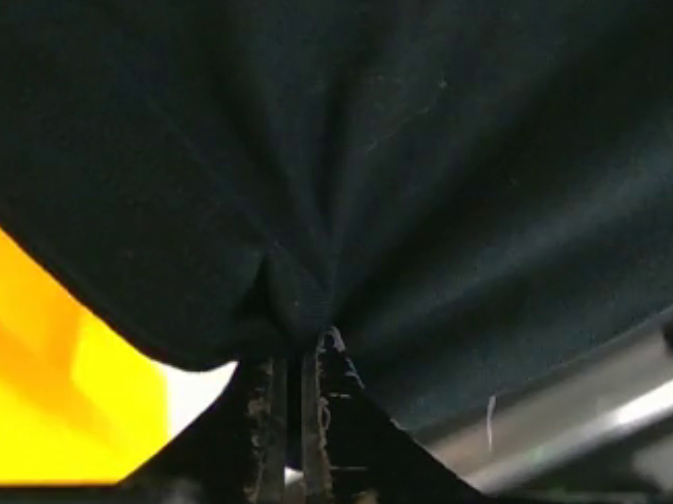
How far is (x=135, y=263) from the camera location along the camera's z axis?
0.584ft

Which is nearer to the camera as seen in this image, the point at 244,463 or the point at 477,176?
the point at 244,463

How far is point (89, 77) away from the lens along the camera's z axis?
175 millimetres

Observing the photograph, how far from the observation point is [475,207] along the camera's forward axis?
0.193 meters

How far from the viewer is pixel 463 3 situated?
0.582ft

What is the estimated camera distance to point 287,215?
0.620 feet

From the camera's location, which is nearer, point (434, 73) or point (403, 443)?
point (403, 443)

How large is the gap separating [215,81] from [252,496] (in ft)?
0.401

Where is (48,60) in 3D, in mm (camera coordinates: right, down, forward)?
(-62, -41, 171)

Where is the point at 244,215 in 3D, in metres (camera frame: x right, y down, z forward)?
(-0.021, -0.008, 0.186)

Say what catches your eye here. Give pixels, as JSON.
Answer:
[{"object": "pinched cloth", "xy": [300, 321]}]

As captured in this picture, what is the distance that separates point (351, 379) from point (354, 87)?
0.281 ft

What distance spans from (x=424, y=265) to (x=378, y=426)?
0.328 feet

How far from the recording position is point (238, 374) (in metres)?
0.118

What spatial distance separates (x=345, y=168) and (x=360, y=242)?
18 mm

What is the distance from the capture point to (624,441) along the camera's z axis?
10.61 inches

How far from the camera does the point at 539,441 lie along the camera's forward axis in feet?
0.894

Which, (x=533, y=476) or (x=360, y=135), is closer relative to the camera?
(x=360, y=135)
